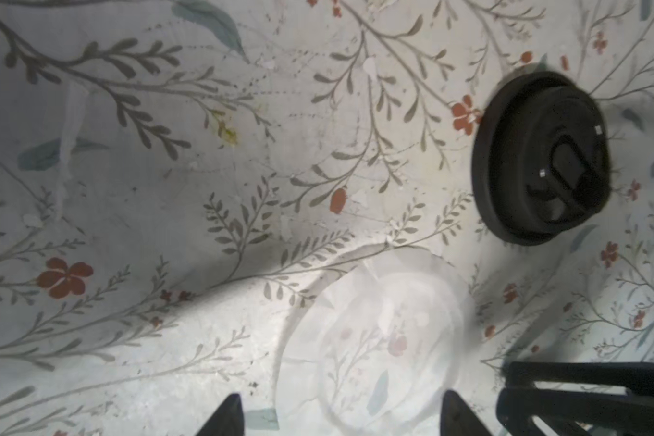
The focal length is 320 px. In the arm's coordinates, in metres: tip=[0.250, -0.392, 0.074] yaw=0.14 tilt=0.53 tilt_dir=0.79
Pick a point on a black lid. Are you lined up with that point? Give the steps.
Black lid: pixel (539, 158)
Where the gripper would land: (291, 335)
Error right in the picture ≈ 0.124 m
Error up in the picture ≈ 0.070 m
Picture right, in the arm's axes = (cos(yaw), sin(yaw)) = (cos(0.14), sin(0.14)) = (0.990, 0.140)
Picture up, in the arm's axes = (-sin(yaw), cos(yaw)) = (-0.140, 0.990)
Move = error right * picture right + error up * picture up = 0.124 * (0.990, 0.140) + 0.070 * (-0.140, 0.990) = (0.113, 0.087) m
New position = tip + move = (0.250, -0.392) + (0.113, 0.087) = (0.363, -0.305) m
Distance to move = sqrt(0.113^2 + 0.087^2) = 0.143 m
Lined up (within 0.02 m)? 0.143 >= 0.02, so no
